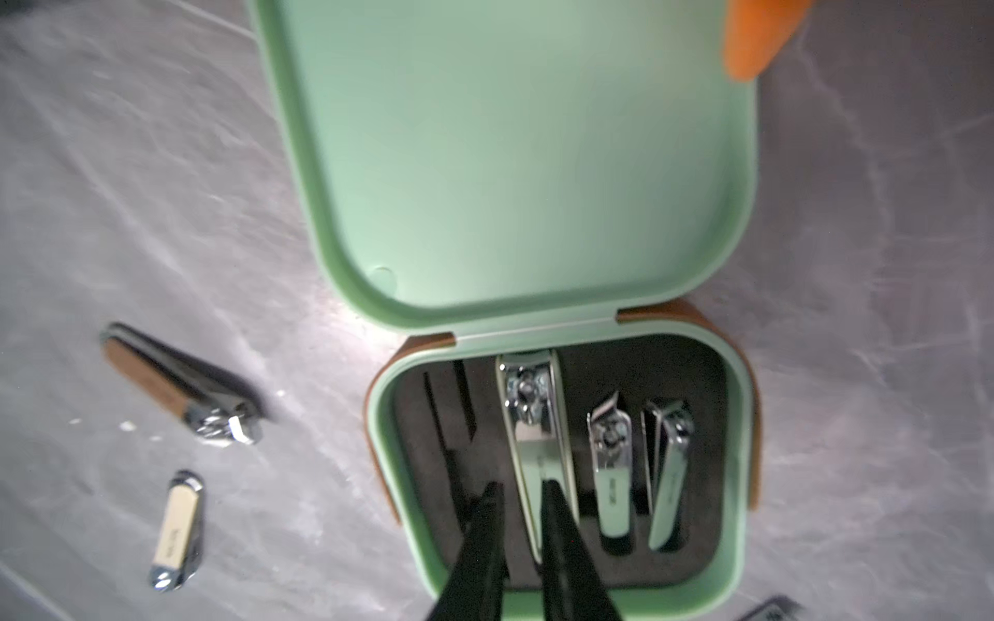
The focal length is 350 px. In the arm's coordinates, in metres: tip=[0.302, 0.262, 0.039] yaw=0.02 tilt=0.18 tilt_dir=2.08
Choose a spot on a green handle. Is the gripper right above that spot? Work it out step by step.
Green handle: at (531, 408)
Going straight down, the gripper lands at: (510, 459)
Error right in the picture ≈ 0.006 m
Error up in the picture ≈ 0.018 m
Picture right, in the arm's axes = (cos(yaw), sin(yaw)) = (cos(0.02), sin(0.02)) = (1.000, 0.020)
Picture up, in the arm's axes = (-sin(yaw), cos(yaw)) = (-0.020, 1.000)
Move = error right * picture right + error up * picture up = 0.006 * (1.000, 0.020) + 0.018 * (-0.020, 1.000) = (0.006, 0.018) m
Target = tip + move = (0.302, 0.262) + (0.006, 0.018) = (0.308, 0.280) m
Length of the move = sqrt(0.006^2 + 0.018^2) = 0.019 m
Lined up (within 0.02 m)? 0.019 < 0.02, so yes
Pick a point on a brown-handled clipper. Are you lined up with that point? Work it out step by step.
Brown-handled clipper: at (177, 386)
Going straight down, the gripper lands at: (510, 459)
Error right in the picture ≈ -0.115 m
Error up in the picture ≈ 0.015 m
Picture right, in the arm's axes = (cos(yaw), sin(yaw)) = (cos(0.02), sin(0.02)) = (1.000, 0.020)
Picture up, in the arm's axes = (-sin(yaw), cos(yaw)) = (-0.020, 1.000)
Move = error right * picture right + error up * picture up = -0.115 * (1.000, 0.020) + 0.015 * (-0.020, 1.000) = (-0.115, 0.013) m
Target = tip + move = (0.302, 0.262) + (-0.115, 0.013) = (0.187, 0.275) m
Length of the move = sqrt((-0.115)^2 + 0.013^2) = 0.116 m
Lined up (within 0.02 m)? 0.116 >= 0.02, so no
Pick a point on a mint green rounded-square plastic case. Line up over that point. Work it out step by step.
Mint green rounded-square plastic case: at (517, 160)
Going straight down, the gripper lands at: (510, 459)
Error right in the picture ≈ 0.001 m
Error up in the picture ≈ 0.083 m
Picture right, in the arm's axes = (cos(yaw), sin(yaw)) = (cos(0.02), sin(0.02)) = (1.000, 0.020)
Picture up, in the arm's axes = (-sin(yaw), cos(yaw)) = (-0.020, 1.000)
Move = error right * picture right + error up * picture up = 0.001 * (1.000, 0.020) + 0.083 * (-0.020, 1.000) = (-0.001, 0.083) m
Target = tip + move = (0.302, 0.262) + (-0.001, 0.083) = (0.301, 0.345) m
Length of the move = sqrt((-0.001)^2 + 0.083^2) = 0.083 m
Lined up before the move (within 0.02 m)? 0.083 >= 0.02, so no
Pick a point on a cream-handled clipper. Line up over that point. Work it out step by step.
Cream-handled clipper: at (177, 529)
Going straight down, the gripper lands at: (510, 459)
Error right in the picture ≈ -0.141 m
Error up in the picture ≈ -0.052 m
Picture right, in the arm's axes = (cos(yaw), sin(yaw)) = (cos(0.02), sin(0.02)) = (1.000, 0.020)
Picture up, in the arm's axes = (-sin(yaw), cos(yaw)) = (-0.020, 1.000)
Move = error right * picture right + error up * picture up = -0.141 * (1.000, 0.020) + (-0.052) * (-0.020, 1.000) = (-0.140, -0.055) m
Target = tip + move = (0.302, 0.262) + (-0.140, -0.055) = (0.162, 0.207) m
Length of the move = sqrt((-0.140)^2 + (-0.055)^2) = 0.150 m
Lined up before the move (within 0.02 m)? 0.150 >= 0.02, so no
